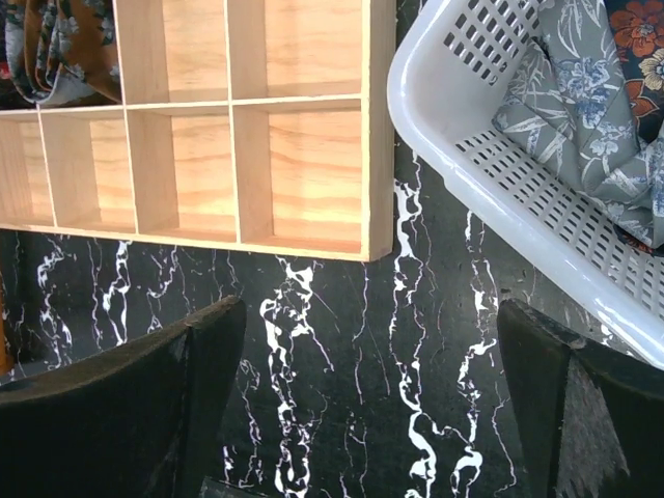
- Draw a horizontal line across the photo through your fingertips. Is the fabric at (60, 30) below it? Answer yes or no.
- no
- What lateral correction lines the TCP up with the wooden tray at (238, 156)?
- 10.9 centimeters to the left
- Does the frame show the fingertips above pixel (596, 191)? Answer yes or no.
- no
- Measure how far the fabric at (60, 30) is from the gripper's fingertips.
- roughly 37.1 centimeters
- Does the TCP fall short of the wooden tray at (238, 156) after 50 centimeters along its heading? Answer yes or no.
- no
